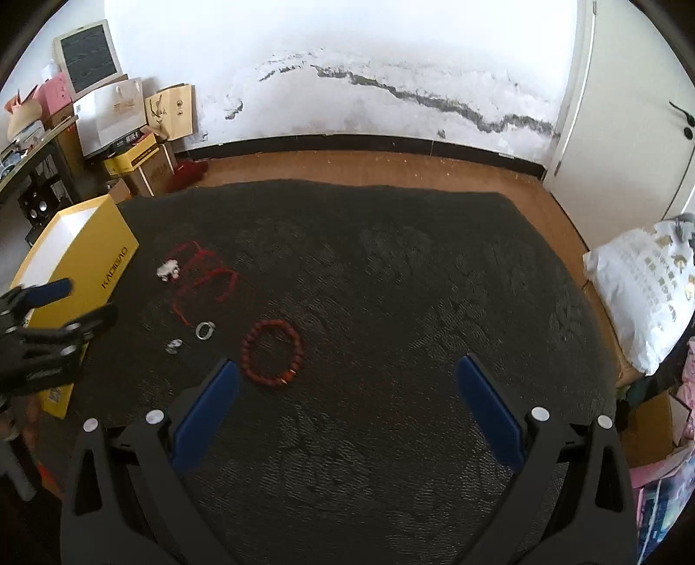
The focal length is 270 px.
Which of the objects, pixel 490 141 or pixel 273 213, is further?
pixel 490 141

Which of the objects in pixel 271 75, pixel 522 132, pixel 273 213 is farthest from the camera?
pixel 522 132

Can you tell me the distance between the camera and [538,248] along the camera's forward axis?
0.324m

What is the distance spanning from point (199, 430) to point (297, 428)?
146 mm

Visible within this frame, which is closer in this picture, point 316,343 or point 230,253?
point 316,343

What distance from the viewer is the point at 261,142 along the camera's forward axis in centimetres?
139.7

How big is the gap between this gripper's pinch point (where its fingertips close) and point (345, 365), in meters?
0.107

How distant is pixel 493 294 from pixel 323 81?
55.27 inches

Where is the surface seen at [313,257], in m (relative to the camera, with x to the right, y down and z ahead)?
(-0.042, -0.032, 0.309)

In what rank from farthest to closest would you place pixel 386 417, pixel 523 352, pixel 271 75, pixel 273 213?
pixel 271 75, pixel 273 213, pixel 523 352, pixel 386 417

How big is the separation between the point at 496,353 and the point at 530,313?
7.8 centimetres

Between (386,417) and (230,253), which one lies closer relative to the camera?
(386,417)

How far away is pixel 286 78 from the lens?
3.554 feet

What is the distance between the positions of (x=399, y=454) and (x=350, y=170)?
52.14 inches

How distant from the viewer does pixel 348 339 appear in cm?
24.6

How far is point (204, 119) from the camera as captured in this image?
4.076ft

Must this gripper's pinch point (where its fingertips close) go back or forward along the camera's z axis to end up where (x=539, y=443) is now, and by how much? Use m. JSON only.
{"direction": "back", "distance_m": 0.078}

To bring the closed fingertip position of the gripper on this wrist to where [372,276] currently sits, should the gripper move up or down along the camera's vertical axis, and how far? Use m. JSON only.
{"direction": "up", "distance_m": 0.046}

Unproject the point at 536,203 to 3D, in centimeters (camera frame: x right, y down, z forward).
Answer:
(106.2, -46.2, 118.5)

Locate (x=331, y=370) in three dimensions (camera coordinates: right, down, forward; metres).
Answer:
(-0.016, 0.076, 0.227)

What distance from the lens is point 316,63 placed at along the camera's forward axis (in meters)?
1.021

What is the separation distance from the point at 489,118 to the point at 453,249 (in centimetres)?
140.7

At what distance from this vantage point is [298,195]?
1.281 ft

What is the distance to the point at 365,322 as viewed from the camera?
0.257 m

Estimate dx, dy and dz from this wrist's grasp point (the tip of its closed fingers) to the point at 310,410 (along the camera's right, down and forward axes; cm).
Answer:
(-3.4, 6.9, 7.5)

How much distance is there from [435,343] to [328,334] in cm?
10.4

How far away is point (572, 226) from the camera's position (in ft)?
3.559
